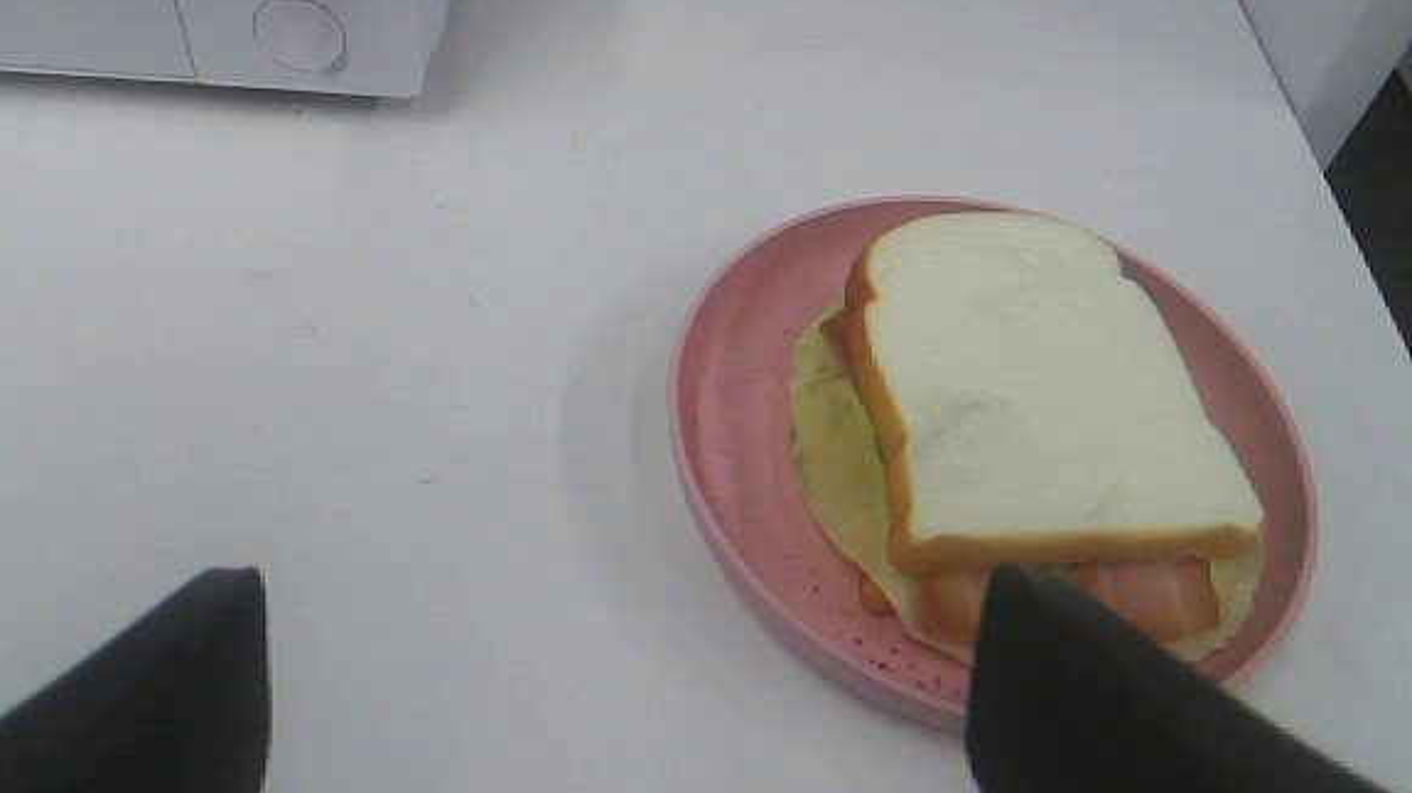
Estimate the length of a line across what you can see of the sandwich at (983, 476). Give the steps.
Physical span ≈ 12.7 cm
Endpoints: (844, 551), (1186, 368)
Apparent span = sqrt((1186 - 844)^2 + (551 - 368)^2) = 388 px
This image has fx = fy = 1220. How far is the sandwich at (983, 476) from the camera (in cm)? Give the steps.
Depth = focal length * physical span / apparent span = 1220 * 12.7 / 388 = 39.9 cm
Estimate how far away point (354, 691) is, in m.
0.369
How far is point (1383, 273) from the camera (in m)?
0.542
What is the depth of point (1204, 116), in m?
0.558
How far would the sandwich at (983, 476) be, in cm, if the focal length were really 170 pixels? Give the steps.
Depth = focal length * physical span / apparent span = 170 * 12.7 / 388 = 5.6 cm
